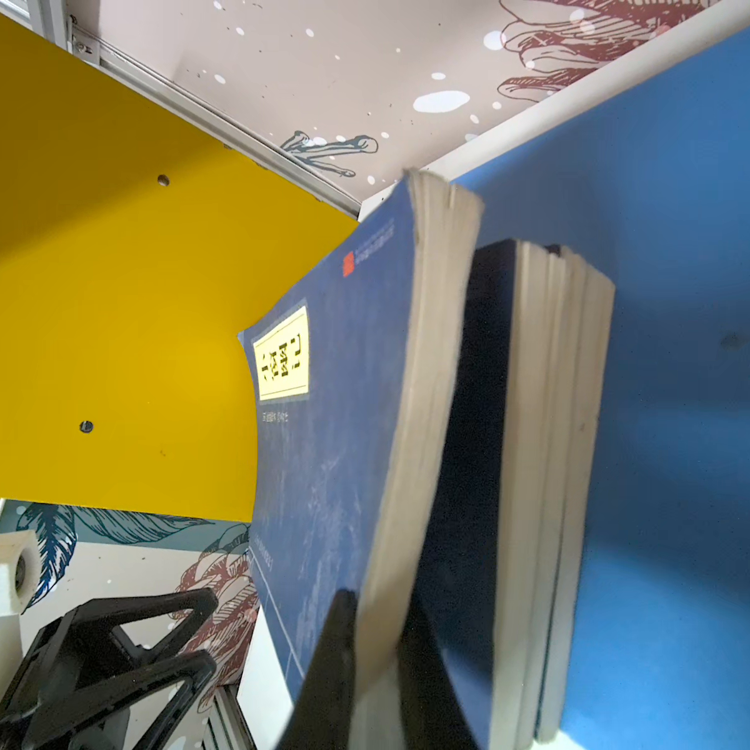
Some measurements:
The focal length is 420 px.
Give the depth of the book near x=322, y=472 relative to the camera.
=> 13.3 cm
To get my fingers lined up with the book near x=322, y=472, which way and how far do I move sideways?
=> Left 1.5 cm
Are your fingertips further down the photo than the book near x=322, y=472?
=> Yes
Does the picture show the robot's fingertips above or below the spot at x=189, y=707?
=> Above
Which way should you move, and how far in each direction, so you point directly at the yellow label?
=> Left 4.2 cm, up 0.7 cm
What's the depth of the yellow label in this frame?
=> 19.4 cm
